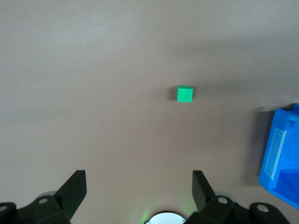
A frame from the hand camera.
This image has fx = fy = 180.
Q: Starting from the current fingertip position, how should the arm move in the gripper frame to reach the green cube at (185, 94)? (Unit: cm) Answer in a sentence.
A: In the tool frame, the green cube at (185, 94) is offset from the fingertips by 9.8 cm to the right, 8.7 cm up and 30.4 cm forward.
